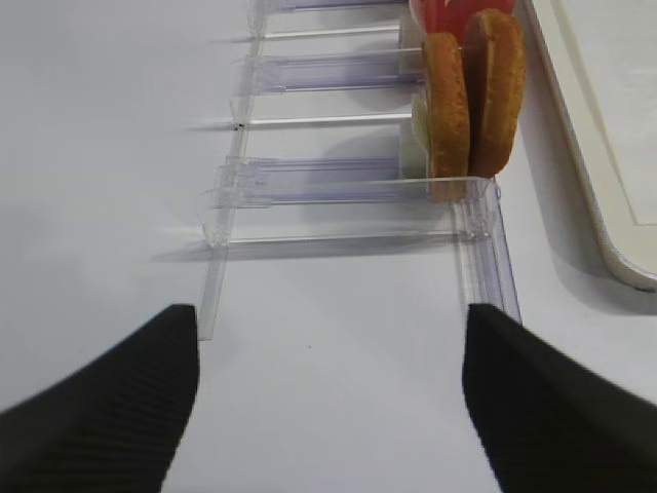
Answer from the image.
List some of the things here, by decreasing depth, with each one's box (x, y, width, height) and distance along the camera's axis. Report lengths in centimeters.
white tray: [526, 0, 131, 291], 30.2 cm
brown bread slice: [423, 33, 47, 145], 26.1 cm
brown bread slice: [463, 9, 64, 169], 25.5 cm

